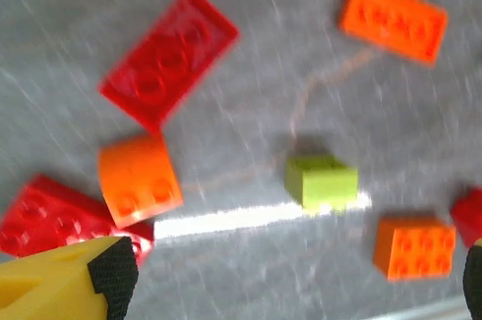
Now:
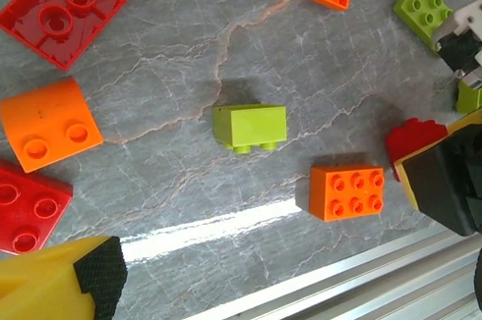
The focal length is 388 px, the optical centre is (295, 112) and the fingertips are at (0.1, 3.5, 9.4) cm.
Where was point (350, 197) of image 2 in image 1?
[417, 257]
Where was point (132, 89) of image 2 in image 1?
[211, 140]
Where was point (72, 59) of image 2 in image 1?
[159, 118]
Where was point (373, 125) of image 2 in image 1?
[449, 180]
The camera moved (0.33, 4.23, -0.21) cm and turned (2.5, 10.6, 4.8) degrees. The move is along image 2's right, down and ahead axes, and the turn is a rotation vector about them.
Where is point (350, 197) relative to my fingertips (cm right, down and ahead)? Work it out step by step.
In image 1: (417, 257)
Lens distortion: small
With the camera's turn undone = (417, 257) rotated by (-2.5, -10.6, -4.8) degrees = (355, 262)
Shift in y = 262 − 197 = 65 px
Pixels from centre = 262 − 112 = 150 px
Depth = (focal length × move down − pixels from centre × move ahead) / shift = (388 × 4.23 − 150 × (-0.21)) / 65 = (1641.24 − (-31.5)) / 65 = 1672.74 / 65 = 25.7 cm
Right of the camera = (x − centre x) × depth / focal length = (350 − 295) × 25.7 / 388 = 3.6 cm
Down from the camera = (y − centre y) × depth / focal length = (197 − 112) × 25.7 / 388 = 5.6 cm
Offset = (right, down, depth) − fingertips = (3.6, 5.6, 25.7) − (0.1, 3.5, 9.4) = (3.5, 2.1, 16.3) cm
Would closing now pinch that exact spot? no
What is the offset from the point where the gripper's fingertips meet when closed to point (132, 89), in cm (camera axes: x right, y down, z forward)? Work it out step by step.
In image 1: (211, 140)
Lens distortion: small
With the camera's turn undone = (211, 140) rotated by (-2.5, -10.6, -4.8) degrees = (135, 170)
Shift in y = 170 − 89 = 81 px
Pixels from centre = 170 − 112 = 58 px
Depth = (focal length × move down − pixels from centre × move ahead) / shift = (388 × 4.23 − 58 × (-0.21)) / 81 = (1641.24 − (-12.18)) / 81 = 1653.42 / 81 = 20.4 cm
Right of the camera = (x − centre x) × depth / focal length = (132 − 295) × 20.4 / 388 = -8.6 cm
Down from the camera = (y − centre y) × depth / focal length = (89 − 112) × 20.4 / 388 = -1.2 cm
Offset = (right, down, depth) − fingertips = (-8.6, -1.2, 20.4) − (0.1, 3.5, 9.4) = (-8.7, -4.7, 11.0) cm
Would closing now pinch that exact spot? no
